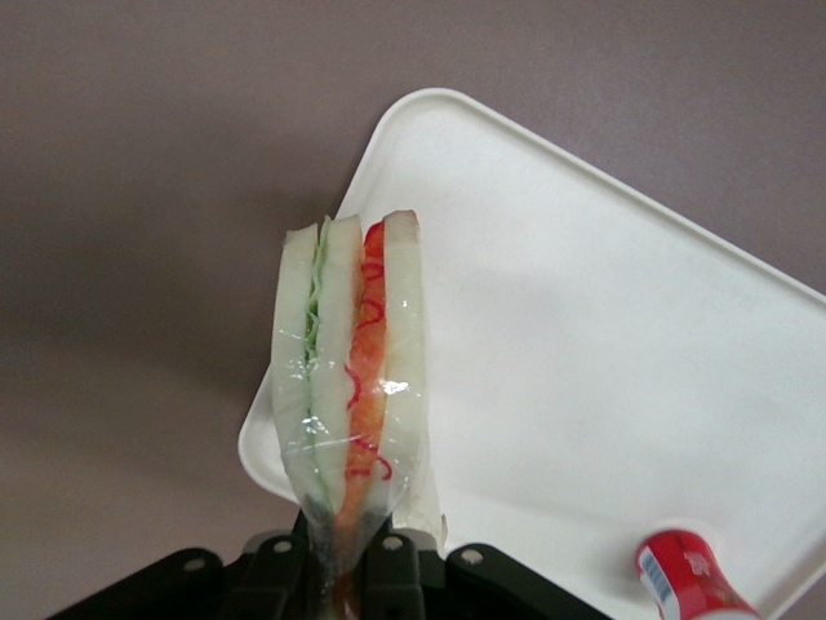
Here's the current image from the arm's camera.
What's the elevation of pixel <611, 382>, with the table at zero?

0.0 cm.

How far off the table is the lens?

28.4 cm.

